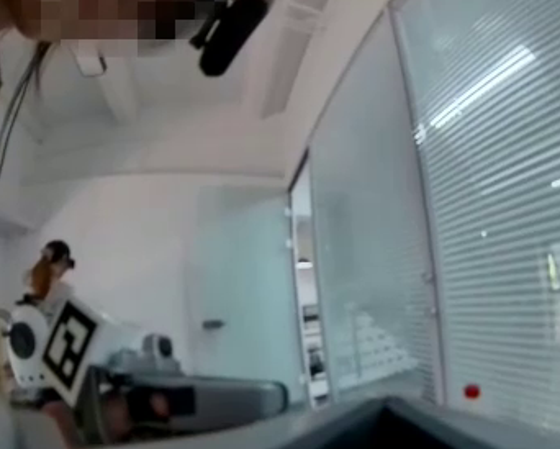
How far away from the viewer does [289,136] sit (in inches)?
108.52

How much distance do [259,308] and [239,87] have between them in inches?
100.27

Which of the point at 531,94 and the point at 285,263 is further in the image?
the point at 285,263

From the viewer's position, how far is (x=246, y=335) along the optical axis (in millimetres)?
2323

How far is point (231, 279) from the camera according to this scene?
98.04 inches

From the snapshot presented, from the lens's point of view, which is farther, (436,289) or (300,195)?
(300,195)

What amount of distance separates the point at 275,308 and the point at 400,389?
187.0 cm

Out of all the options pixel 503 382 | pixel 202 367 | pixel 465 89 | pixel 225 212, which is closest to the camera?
pixel 503 382

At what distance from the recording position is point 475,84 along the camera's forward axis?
1.496ft

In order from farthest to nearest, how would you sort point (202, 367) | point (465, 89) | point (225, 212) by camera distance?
point (225, 212) > point (202, 367) > point (465, 89)

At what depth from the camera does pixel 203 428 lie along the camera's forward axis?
12.8 cm

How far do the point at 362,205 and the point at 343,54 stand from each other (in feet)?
3.330

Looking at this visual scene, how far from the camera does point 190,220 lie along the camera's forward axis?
2.646m

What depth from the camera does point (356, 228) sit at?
1059 millimetres

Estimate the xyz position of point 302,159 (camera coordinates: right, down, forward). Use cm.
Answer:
(17.6, -56.9, 223.6)

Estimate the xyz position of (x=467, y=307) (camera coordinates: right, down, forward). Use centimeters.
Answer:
(41.9, 18.1, 42.4)

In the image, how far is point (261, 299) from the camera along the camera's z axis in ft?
8.054

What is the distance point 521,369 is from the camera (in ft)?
0.836

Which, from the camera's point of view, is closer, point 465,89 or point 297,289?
point 465,89

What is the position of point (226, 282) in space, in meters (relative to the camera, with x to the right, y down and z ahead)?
(-0.532, 0.545, 2.476)

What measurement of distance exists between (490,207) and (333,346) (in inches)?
47.33

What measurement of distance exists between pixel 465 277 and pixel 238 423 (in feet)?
1.812

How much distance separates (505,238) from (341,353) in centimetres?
108.6
